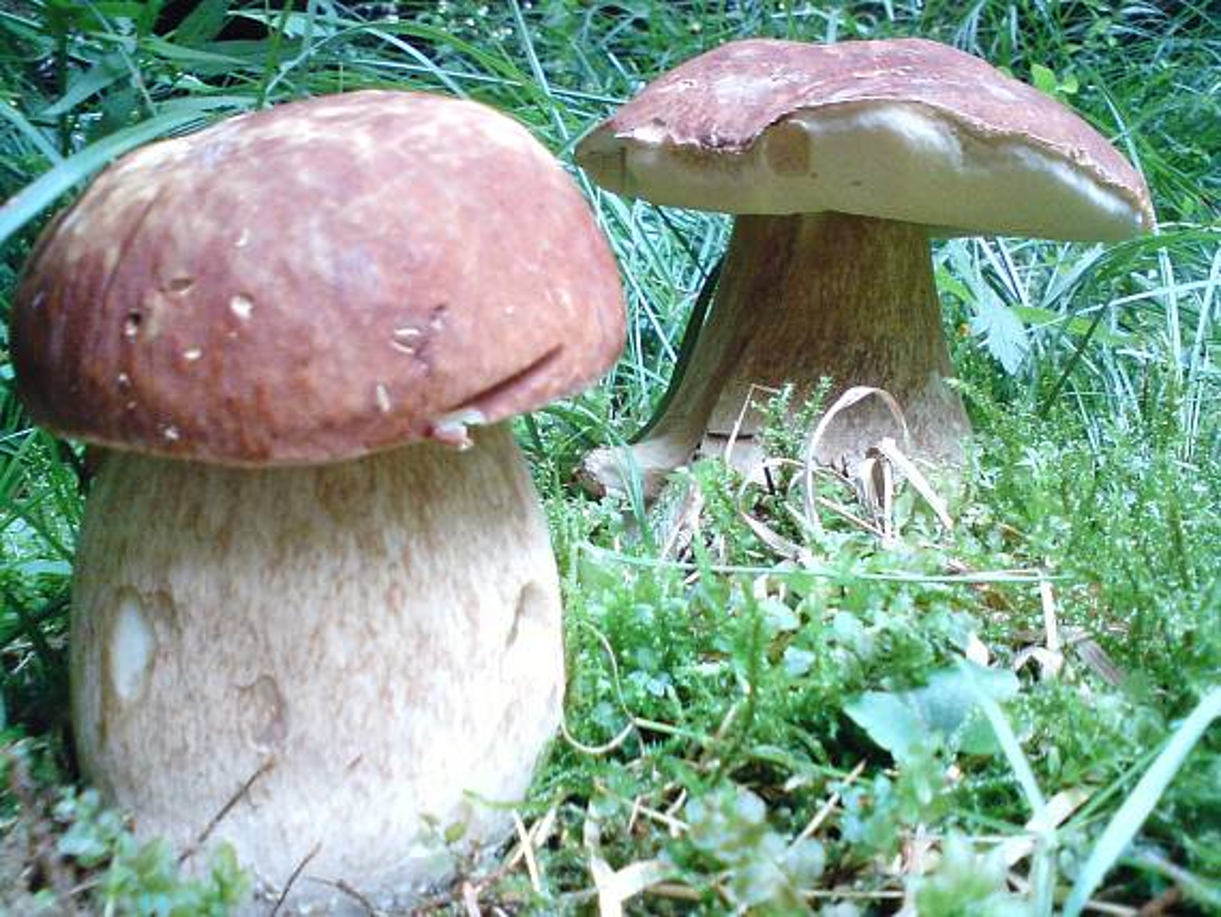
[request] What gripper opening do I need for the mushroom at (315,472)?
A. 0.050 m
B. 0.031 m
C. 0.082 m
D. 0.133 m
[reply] C.
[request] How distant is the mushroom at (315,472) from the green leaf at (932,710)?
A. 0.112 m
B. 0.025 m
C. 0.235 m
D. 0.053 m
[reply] A.
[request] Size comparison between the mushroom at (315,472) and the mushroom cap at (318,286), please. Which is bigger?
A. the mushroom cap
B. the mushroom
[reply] B.
